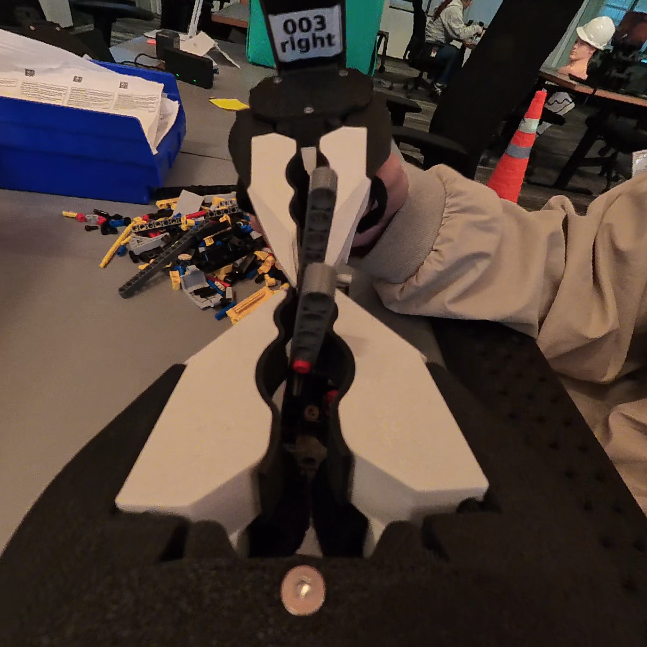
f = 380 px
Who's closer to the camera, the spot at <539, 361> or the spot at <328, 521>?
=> spot at <328, 521>
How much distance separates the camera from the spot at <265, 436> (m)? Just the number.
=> 0.076
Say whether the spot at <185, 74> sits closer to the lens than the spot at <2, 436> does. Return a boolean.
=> false
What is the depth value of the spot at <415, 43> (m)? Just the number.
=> 4.587
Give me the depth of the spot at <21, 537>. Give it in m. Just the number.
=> 0.057
